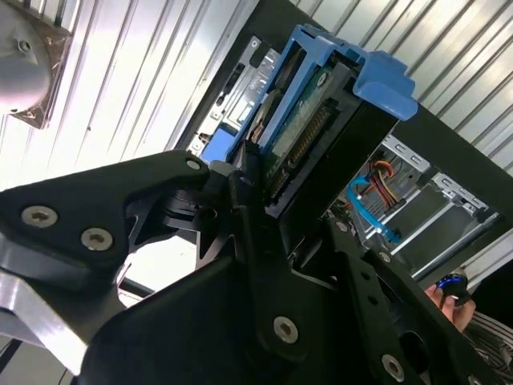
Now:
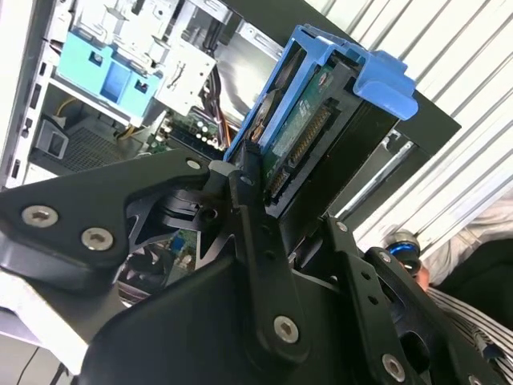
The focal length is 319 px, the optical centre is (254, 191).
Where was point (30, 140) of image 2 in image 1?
hidden
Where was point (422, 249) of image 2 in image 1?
[468, 280]
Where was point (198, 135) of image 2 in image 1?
hidden
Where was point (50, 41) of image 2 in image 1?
[199, 135]
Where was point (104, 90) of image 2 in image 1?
hidden
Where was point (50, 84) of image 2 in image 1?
hidden
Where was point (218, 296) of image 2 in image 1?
on the gripper
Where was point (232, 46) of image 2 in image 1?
hidden
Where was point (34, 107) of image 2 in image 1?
hidden
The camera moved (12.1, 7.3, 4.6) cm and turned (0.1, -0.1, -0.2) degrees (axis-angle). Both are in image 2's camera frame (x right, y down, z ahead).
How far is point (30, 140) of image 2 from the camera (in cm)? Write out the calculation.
Match in image 1: hidden, so can't triangulate
Depth by eye ≈ 31.7 cm
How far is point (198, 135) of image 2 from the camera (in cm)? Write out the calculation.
Match in image 1: hidden, so can't triangulate
Depth by eye ≈ 46.0 cm
